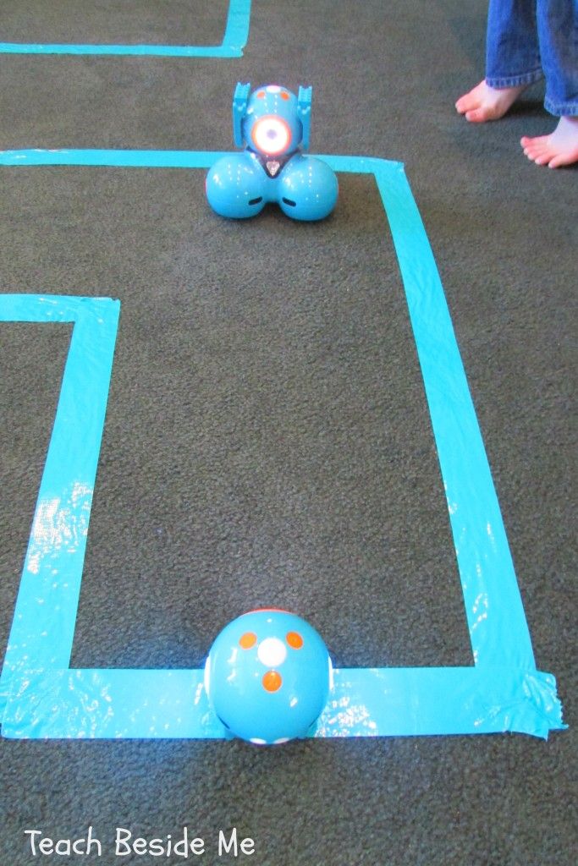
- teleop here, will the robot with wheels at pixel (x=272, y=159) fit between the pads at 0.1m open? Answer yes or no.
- no
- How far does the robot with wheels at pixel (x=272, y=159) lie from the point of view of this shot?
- roughly 1.30m
